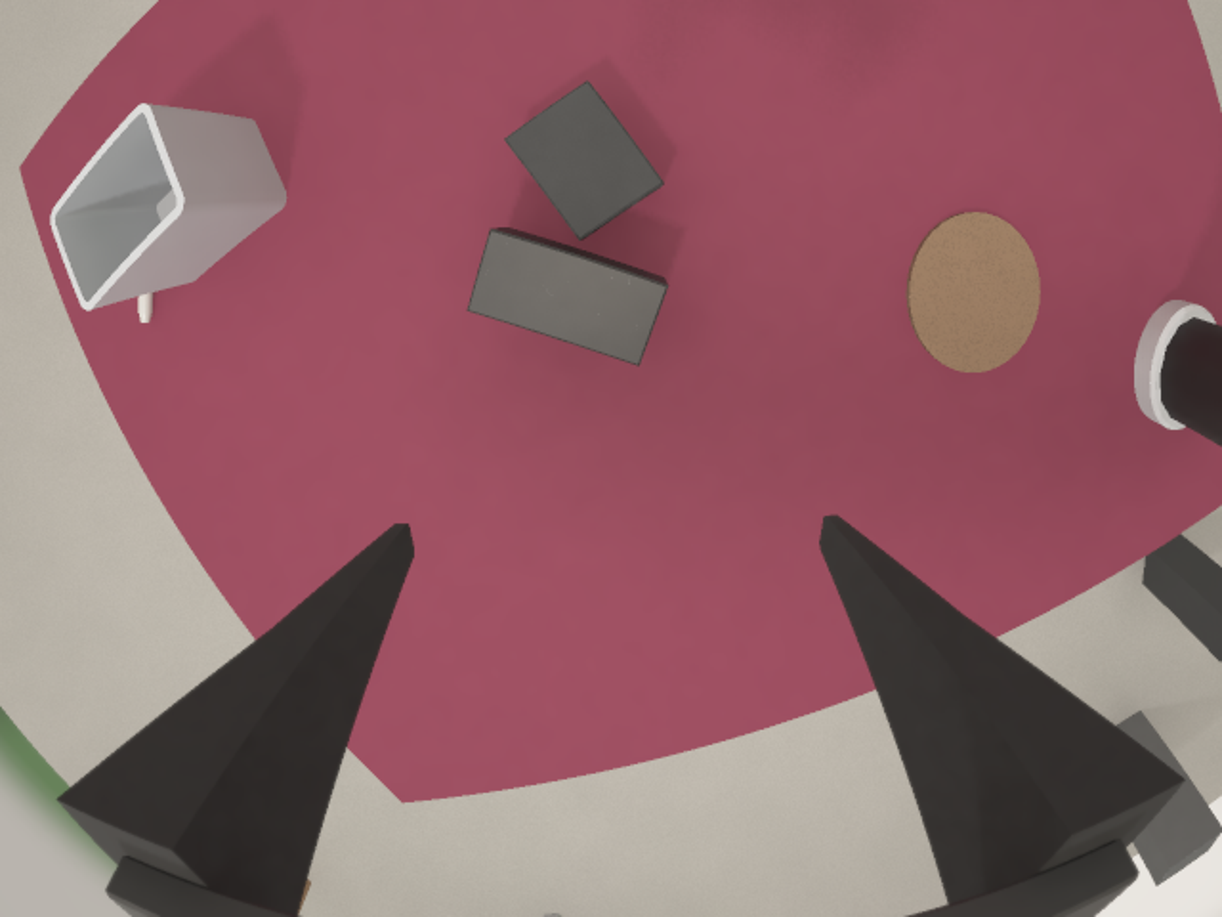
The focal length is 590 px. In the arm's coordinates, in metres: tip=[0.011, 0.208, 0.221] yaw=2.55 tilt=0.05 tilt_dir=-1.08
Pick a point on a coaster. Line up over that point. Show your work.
Coaster: pixel (972, 291)
Where the gripper would land: (627, 354)
Offset right in the image ~ 0.191 m
Offset up in the image ~ 0.033 m
Image right, in the arm's axes = (cos(yaw), sin(yaw)) = (cos(2.55), sin(2.55)) = (-0.830, 0.558)
Image up, in the arm's axes = (-sin(yaw), cos(yaw)) = (-0.558, -0.830)
Move = offset right * image right + offset up * image up = 0.191 * (-0.830, 0.558) + 0.033 * (-0.558, -0.830) = (-0.177, 0.079) m
Goal = tip + move = (0.011, 0.208) + (-0.177, 0.079) = (-0.166, 0.287) m
Length of the move = sqrt((-0.177)**2 + 0.079**2) = 0.194 m
Lined up before moving (within 0.02 m)? 0.194 >= 0.02, so no
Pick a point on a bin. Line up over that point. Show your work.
Bin: pixel (138, 195)
Where the gripper would land: (627, 354)
Offset right in the image ~ -0.279 m
Offset up in the image ~ 0.111 m
Image right, in the arm's axes = (cos(yaw), sin(yaw)) = (cos(2.55), sin(2.55)) = (-0.830, 0.558)
Image up, in the arm's axes = (-sin(yaw), cos(yaw)) = (-0.558, -0.830)
Move = offset right * image right + offset up * image up = -0.279 * (-0.830, 0.558) + 0.111 * (-0.558, -0.830) = (0.170, -0.248) m
Goal = tip + move = (0.011, 0.208) + (0.170, -0.248) = (0.181, -0.040) m
Length of the move = sqrt(0.170**2 + (-0.248)**2) = 0.301 m
Lined up before moving (within 0.02 m)? 0.301 >= 0.02, so no
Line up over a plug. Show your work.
Plug: pixel (146, 308)
Where the gripper would land: (627, 354)
Offset right in the image ~ -0.306 m
Offset up in the image ~ 0.041 m
Image right, in the arm's axes = (cos(yaw), sin(yaw)) = (cos(2.55), sin(2.55)) = (-0.830, 0.558)
Image up, in the arm's axes = (-sin(yaw), cos(yaw)) = (-0.558, -0.830)
Move = offset right * image right + offset up * image up = -0.306 * (-0.830, 0.558) + 0.041 * (-0.558, -0.830) = (0.231, -0.205) m
Goal = tip + move = (0.011, 0.208) + (0.231, -0.205) = (0.242, 0.003) m
Length of the move = sqrt(0.231**2 + (-0.205)**2) = 0.309 m
Lined up before moving (within 0.02 m)? 0.309 >= 0.02, so no
